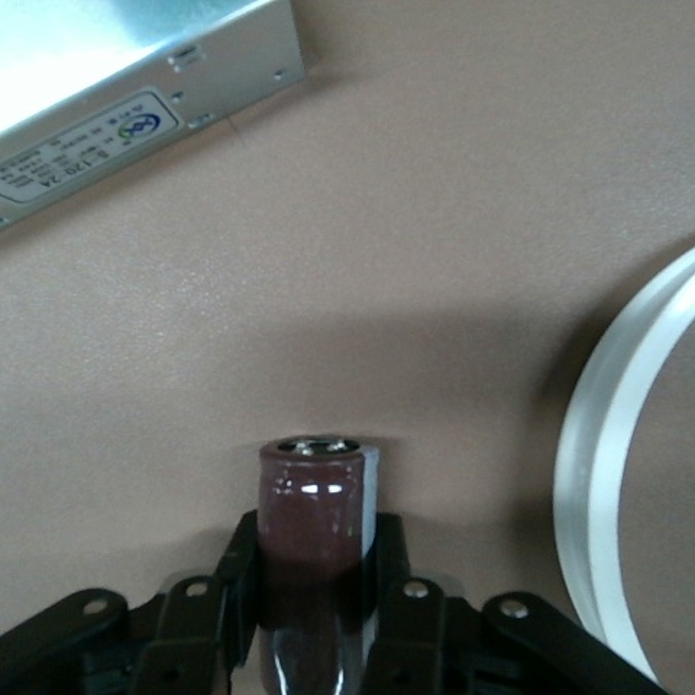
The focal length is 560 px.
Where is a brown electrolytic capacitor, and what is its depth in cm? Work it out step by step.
Location: (316, 510)
Opposite edges: (262, 564), (369, 568)
Size in pixels = sqrt((369 - 262)^2 + (568 - 564)^2) = 107 px
True size ≈ 2.6 cm
Depth = focal length * true size / size in pixels = 560 * 2.6 / 107 = 13.6 cm
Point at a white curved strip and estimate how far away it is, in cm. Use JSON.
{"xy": [629, 358], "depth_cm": 13.3}
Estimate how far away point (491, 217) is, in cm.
15.5
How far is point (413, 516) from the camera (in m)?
0.158
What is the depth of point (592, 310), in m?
0.155
